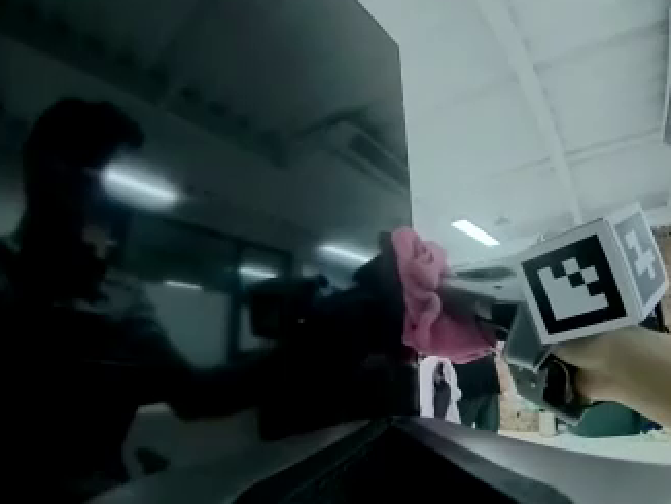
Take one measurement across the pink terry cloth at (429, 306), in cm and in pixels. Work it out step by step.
Real span ≈ 13.4 cm
Endpoints: (392, 234), (458, 362)
Span in pixels = √((458 - 392)² + (362 - 234)²) = 144 px
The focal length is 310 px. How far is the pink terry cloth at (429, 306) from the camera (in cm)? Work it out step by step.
Distance = focal length · real span / span in pixels = 310 · 13.4 / 144 = 28.8 cm
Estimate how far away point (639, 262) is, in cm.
13.8
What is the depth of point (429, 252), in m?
0.29
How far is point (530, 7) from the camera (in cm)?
123.2
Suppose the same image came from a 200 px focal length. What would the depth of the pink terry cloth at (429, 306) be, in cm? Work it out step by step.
Distance = focal length · real span / span in pixels = 200 · 13.4 / 144 = 18.6 cm
